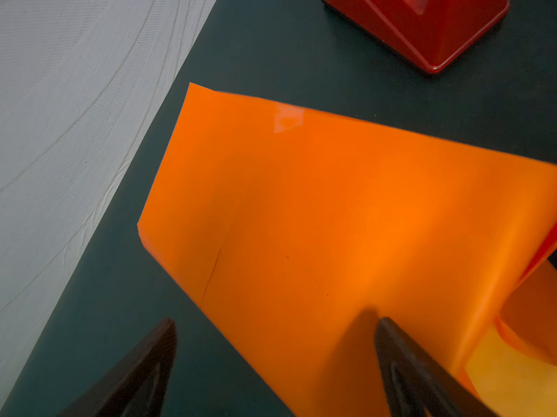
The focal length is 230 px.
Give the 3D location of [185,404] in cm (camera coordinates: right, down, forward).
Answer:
(-8.4, 16.6, 21.4)

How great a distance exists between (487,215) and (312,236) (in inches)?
2.70

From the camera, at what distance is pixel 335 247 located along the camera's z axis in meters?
0.112

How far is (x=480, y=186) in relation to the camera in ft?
0.293

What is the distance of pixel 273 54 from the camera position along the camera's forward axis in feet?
0.830

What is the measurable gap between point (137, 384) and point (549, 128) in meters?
0.236

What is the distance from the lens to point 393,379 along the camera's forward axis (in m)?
0.086

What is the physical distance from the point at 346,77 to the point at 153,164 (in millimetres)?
255

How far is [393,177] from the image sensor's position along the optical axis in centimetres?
10.4

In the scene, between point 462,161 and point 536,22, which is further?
point 536,22

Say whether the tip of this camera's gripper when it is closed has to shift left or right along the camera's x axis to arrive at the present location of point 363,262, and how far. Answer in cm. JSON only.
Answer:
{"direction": "right", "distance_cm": 3.9}

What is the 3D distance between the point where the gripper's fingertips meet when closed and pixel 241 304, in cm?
3.9

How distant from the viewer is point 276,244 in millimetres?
127

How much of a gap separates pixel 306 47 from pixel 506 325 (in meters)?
0.256

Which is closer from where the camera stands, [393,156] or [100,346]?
[393,156]

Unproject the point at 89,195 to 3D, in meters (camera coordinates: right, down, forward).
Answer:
(-0.278, -0.018, 0.341)

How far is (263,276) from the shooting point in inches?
5.01

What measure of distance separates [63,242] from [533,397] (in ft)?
1.641

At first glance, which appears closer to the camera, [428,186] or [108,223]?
[428,186]

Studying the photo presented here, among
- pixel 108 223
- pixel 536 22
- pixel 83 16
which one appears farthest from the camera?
pixel 108 223

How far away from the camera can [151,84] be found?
1.090ft

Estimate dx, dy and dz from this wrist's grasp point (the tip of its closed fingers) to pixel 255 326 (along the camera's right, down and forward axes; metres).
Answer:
(-0.011, 0.010, 0.027)

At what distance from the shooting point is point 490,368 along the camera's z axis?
0.132 metres

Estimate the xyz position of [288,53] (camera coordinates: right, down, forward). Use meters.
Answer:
(0.010, -0.154, 0.243)

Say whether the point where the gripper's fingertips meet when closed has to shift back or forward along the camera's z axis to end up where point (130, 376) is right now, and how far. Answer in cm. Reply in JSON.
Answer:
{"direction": "back", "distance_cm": 2.9}

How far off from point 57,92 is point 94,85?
0.039 metres

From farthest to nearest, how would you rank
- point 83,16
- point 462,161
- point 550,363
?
1. point 83,16
2. point 550,363
3. point 462,161
